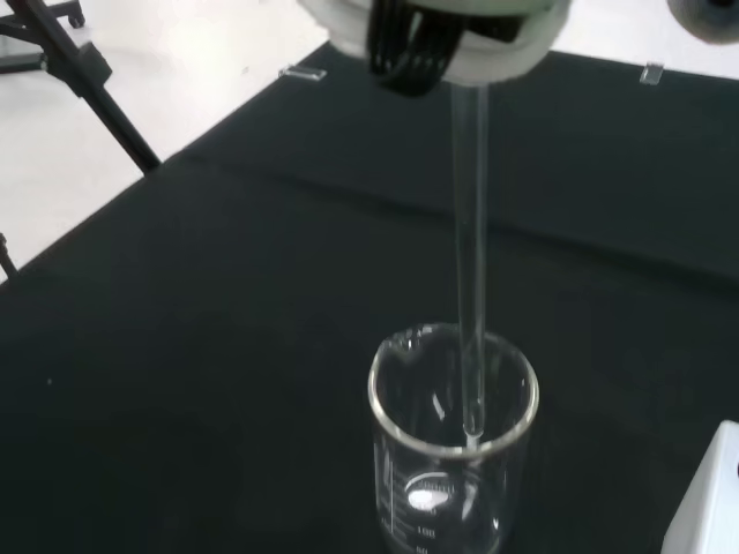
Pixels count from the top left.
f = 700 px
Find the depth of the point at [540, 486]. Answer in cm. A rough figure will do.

Its depth is about 35 centimetres.

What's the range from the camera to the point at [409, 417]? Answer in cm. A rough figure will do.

Its depth is about 31 centimetres.

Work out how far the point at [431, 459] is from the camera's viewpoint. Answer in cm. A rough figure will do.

26 centimetres, roughly.

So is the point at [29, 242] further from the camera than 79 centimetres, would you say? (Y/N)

Y

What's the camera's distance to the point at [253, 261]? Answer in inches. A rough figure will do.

I'd estimate 19 inches.

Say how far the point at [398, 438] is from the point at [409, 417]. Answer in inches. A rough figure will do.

Around 2 inches.

